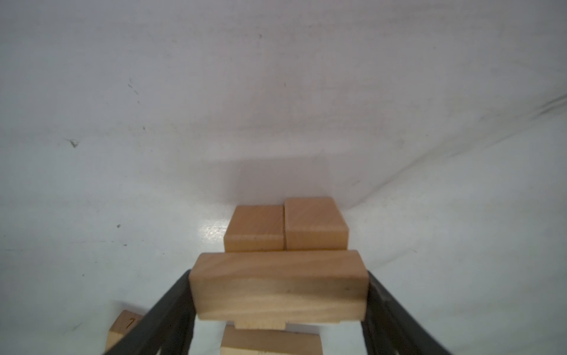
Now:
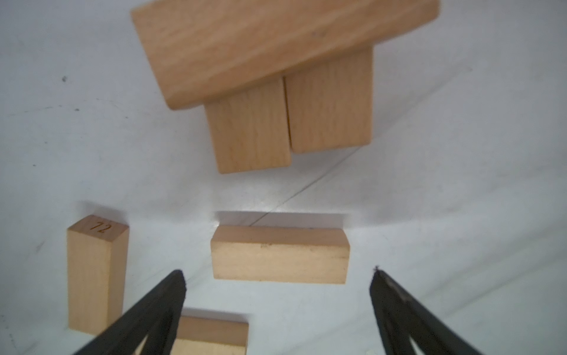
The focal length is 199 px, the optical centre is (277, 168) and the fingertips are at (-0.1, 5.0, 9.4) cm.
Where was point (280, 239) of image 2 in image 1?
[272, 345]
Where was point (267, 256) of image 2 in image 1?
out of view
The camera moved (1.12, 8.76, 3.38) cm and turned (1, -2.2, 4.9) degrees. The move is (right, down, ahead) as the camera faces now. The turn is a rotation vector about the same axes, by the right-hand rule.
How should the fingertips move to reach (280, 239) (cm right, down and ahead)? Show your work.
Match in image 1: (272, 345)
Lens distortion: small, but non-square pixels can throw off triangulation
Depth ~ 11.0 cm
Right of the camera ~ 0.2 cm
Down from the camera ~ 3.7 cm
Offset = (right, down, depth) - fingertips = (0.2, 3.7, 11.0) - (-0.1, 5.0, 9.4) = (0.3, -1.3, 1.6) cm
Between the fingers? no
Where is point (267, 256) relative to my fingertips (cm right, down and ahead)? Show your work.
Match in image 1: out of view, so can't triangulate
Depth ~ 10.8 cm
Right of the camera ~ -0.5 cm
Down from the camera ~ 4.4 cm
Offset = (right, down, depth) - fingertips = (-0.5, 4.4, 10.8) - (-0.1, 5.0, 9.4) = (-0.4, -0.6, 1.4) cm
Between the fingers? maybe
